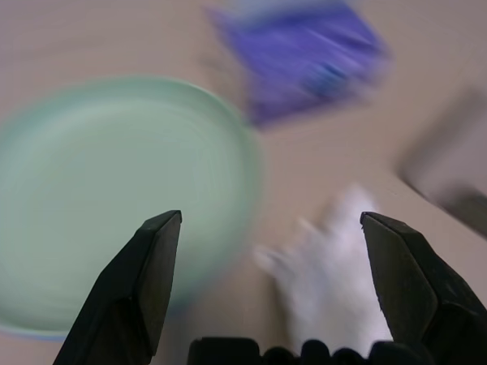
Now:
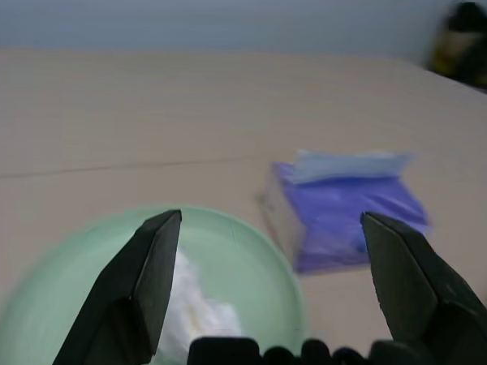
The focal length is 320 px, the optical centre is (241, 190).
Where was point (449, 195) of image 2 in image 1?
[406, 30]
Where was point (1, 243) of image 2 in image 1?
out of view
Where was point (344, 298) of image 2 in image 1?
[301, 143]
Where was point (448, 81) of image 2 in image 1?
out of view
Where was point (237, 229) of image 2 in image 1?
[182, 92]
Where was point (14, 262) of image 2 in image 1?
out of view
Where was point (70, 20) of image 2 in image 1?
out of view
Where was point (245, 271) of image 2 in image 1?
[197, 132]
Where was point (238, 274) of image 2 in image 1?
[190, 136]
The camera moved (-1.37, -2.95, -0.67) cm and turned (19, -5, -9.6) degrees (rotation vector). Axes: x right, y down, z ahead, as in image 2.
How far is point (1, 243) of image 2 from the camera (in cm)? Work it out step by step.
In image 1: out of view, so can't triangulate
Depth ≈ 27.0 cm
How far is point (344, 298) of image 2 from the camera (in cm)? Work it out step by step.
In image 1: (301, 143)
Lens distortion: small
With the camera's turn undone = (301, 143) rotated by (-19, 5, 9.6) degrees = (330, 263)
Disparity in y = 263 - 298 = -35 px
Pixels from centre = 263 - 190 = 73 px
Depth = (focal length · move down - pixels from centre · move ahead) / disparity = (320 · (-2.95) - 73 · (-0.67)) / (-35) = (-944 - (-48.91)) / (-35) = -895.09 / (-35) = 25.6 cm
